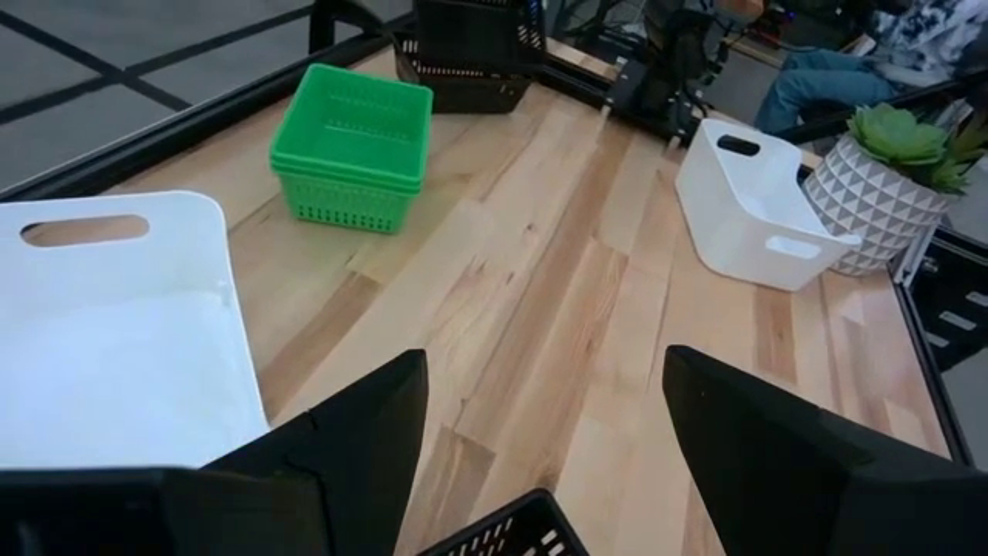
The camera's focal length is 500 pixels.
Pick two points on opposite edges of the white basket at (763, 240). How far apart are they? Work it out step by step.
Physical span ≈ 21.0 cm
Edge pixels: (699, 130), (804, 285)
Span in pixels = √((804 − 699)² + (285 − 130)²) = 187 px
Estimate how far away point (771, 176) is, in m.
0.624
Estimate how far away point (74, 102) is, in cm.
184.0
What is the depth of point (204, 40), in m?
2.356
